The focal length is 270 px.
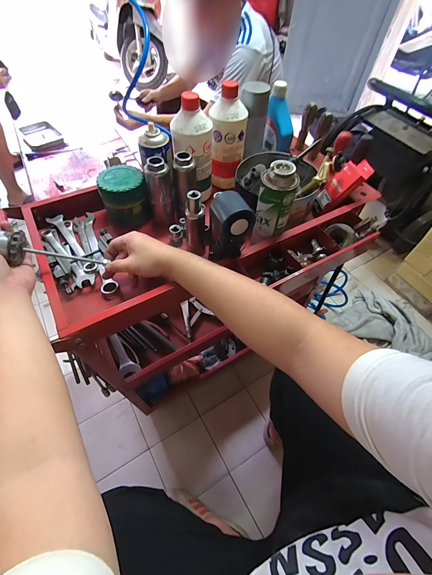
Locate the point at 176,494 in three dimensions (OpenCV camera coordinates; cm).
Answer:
(-12.1, 63.6, 83.1)

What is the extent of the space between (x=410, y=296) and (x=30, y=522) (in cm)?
157.9

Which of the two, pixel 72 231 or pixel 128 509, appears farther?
pixel 72 231

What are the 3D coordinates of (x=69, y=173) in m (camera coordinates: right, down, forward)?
(-0.872, -0.677, 1.609)

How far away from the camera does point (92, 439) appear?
0.95m

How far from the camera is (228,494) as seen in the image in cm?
88.9

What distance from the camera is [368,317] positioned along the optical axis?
1.21m

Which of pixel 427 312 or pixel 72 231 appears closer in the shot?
pixel 72 231

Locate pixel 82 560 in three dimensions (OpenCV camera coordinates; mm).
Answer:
(-99, 202, 200)

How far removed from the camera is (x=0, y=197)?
1.83m

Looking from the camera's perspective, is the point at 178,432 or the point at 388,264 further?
the point at 388,264

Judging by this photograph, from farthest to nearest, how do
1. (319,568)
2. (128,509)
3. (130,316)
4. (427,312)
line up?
(427,312), (130,316), (128,509), (319,568)

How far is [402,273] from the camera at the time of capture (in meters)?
1.33

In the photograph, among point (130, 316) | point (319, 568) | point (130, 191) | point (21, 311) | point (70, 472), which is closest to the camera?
point (70, 472)

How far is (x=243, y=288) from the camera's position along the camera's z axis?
1.271 ft

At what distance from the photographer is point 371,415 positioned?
24.1cm

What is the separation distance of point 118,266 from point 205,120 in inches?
13.47

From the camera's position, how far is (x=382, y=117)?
1.15 metres

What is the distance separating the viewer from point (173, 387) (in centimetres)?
95.1

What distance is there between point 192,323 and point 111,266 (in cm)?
37.4

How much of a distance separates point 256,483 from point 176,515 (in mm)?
528

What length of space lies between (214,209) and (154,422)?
2.825ft
